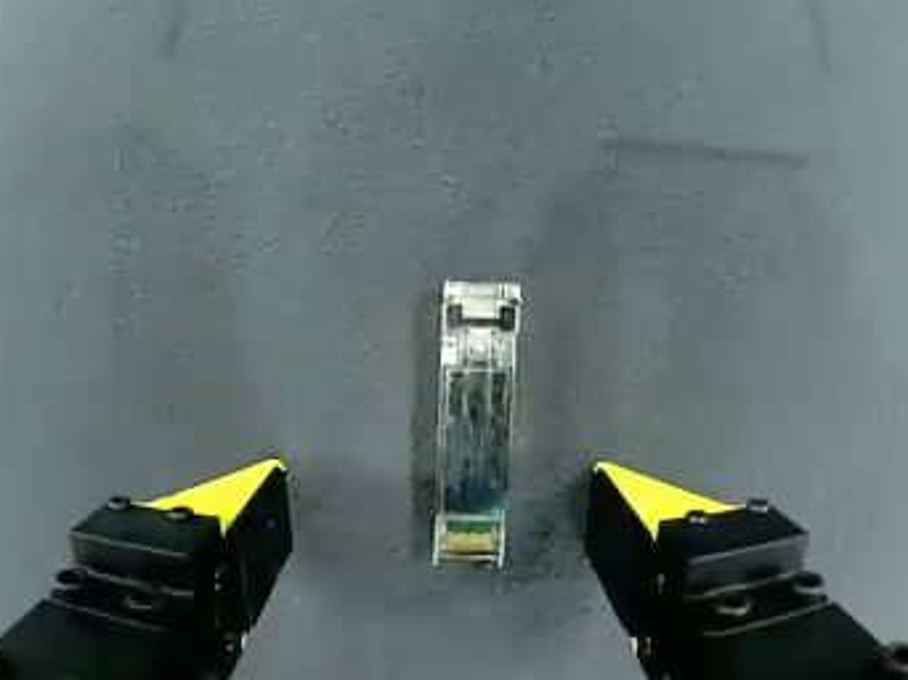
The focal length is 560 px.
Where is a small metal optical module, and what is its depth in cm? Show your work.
Pixel: (476, 426)
Edges: (437, 421), (511, 425)
Size in the image = sqrt((511 - 437)^2 + (425 - 421)^2) = 74 px
Physical size: about 1.4 cm
Depth = focal length * physical size / size in the image = 560 * 1.4 / 74 = 10.6 cm
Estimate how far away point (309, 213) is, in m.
0.111
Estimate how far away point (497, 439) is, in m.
0.105
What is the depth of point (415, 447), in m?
0.107
